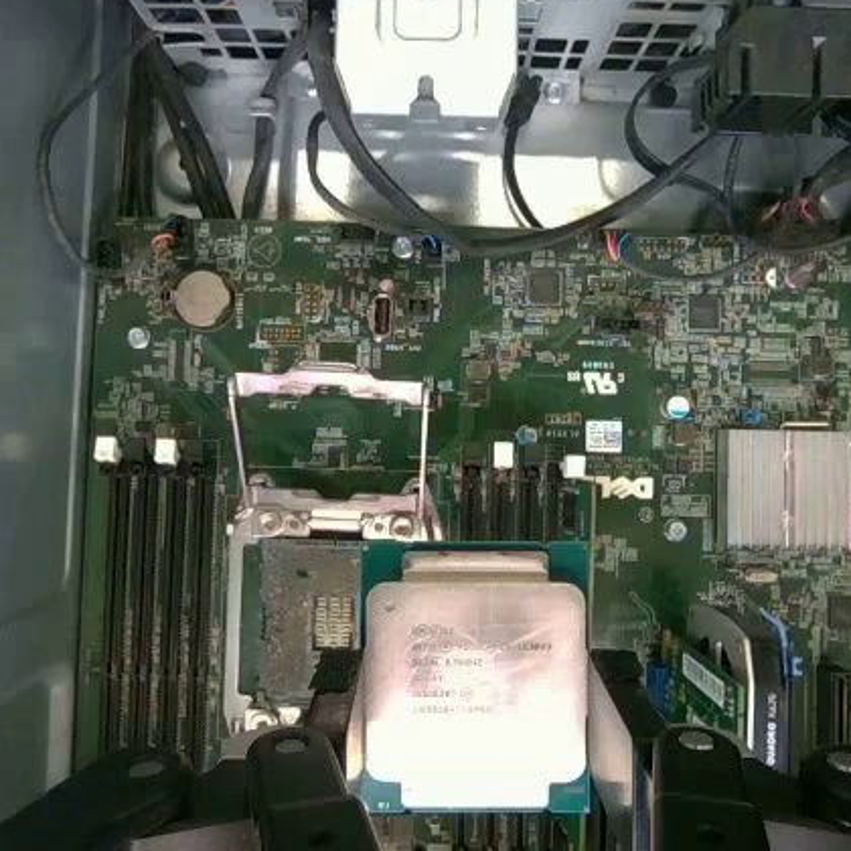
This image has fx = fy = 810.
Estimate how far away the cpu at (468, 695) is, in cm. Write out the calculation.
Physical span ~ 4.9 cm
Opposite edges: (468, 552), (468, 811)
Span in pixels = 811 - 552 = 259 px
Depth = focal length * physical span / span in pixels = 810 * 4.9 / 259 = 15.3 cm
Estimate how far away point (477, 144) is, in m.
0.31
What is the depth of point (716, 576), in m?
0.28
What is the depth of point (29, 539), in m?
0.25
